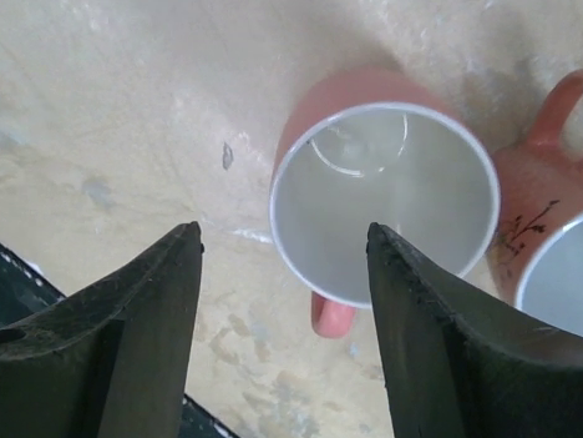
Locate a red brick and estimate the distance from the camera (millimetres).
not in view
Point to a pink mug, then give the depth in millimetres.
(383, 190), 300 millimeters
